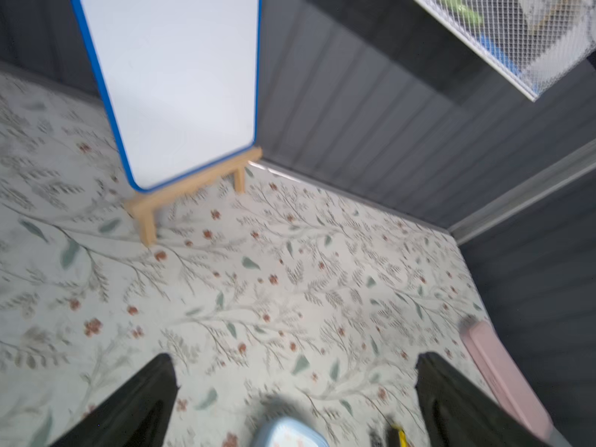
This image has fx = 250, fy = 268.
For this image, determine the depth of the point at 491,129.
Depth: 524 millimeters.
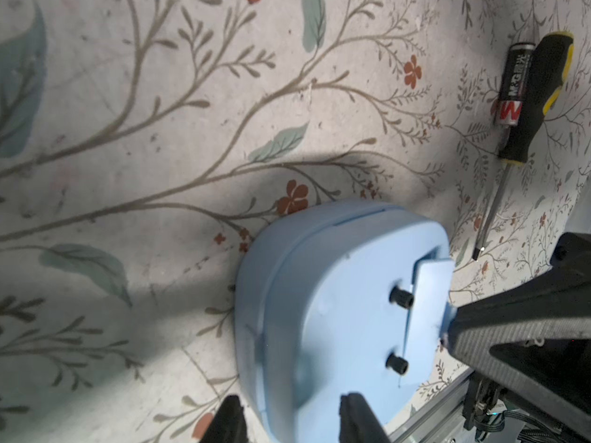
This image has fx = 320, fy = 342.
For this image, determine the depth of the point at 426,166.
Depth: 180 millimeters.
